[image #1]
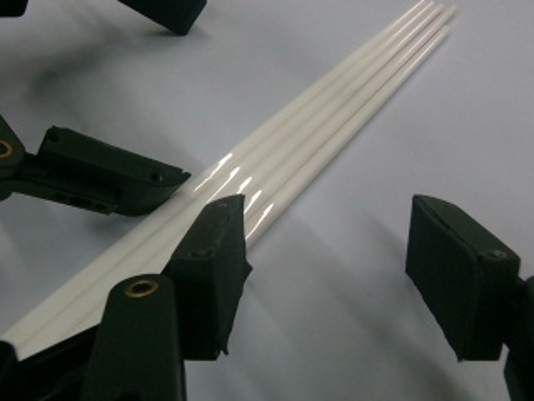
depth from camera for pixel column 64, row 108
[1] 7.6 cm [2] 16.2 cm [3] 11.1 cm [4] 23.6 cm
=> [2] 16.2 cm
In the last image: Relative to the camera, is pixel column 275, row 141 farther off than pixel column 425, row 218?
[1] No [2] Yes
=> [2] Yes
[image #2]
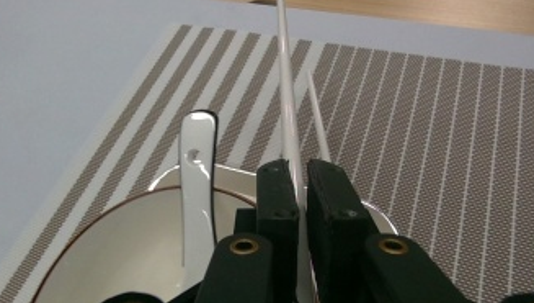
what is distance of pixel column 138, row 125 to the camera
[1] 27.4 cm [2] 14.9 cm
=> [1] 27.4 cm
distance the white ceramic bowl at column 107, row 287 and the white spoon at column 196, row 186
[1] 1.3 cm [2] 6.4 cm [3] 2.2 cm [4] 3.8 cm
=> [2] 6.4 cm
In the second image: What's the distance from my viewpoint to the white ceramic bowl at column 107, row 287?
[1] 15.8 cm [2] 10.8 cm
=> [1] 15.8 cm
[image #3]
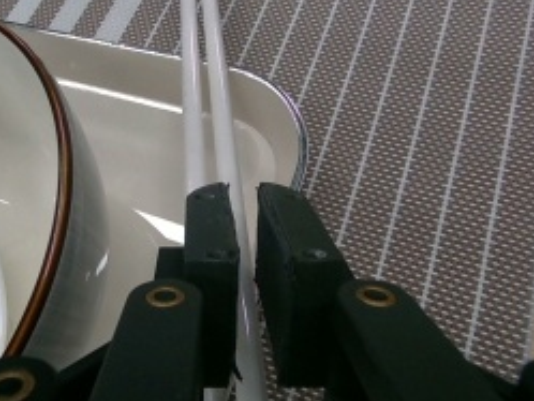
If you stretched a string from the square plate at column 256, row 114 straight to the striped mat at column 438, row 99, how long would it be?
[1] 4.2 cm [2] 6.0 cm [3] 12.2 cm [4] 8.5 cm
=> [2] 6.0 cm
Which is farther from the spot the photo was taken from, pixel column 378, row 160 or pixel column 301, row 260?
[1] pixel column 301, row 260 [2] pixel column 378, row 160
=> [2] pixel column 378, row 160
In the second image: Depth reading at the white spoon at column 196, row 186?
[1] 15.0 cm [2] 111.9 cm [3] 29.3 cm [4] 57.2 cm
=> [1] 15.0 cm
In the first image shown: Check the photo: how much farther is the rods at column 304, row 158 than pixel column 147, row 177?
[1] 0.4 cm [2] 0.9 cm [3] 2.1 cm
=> [3] 2.1 cm
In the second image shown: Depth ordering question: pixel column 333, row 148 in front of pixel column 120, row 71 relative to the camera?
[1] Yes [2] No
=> [1] Yes
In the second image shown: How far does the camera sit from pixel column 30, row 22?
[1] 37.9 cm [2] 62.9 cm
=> [1] 37.9 cm
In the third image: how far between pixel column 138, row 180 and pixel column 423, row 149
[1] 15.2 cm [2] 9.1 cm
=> [2] 9.1 cm
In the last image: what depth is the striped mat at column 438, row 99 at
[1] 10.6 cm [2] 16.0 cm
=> [2] 16.0 cm
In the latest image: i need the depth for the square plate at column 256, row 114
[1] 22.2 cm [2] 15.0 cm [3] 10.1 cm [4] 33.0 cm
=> [2] 15.0 cm
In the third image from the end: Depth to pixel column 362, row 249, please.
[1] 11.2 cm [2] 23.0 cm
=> [1] 11.2 cm
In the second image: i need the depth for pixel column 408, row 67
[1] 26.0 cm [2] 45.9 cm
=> [1] 26.0 cm
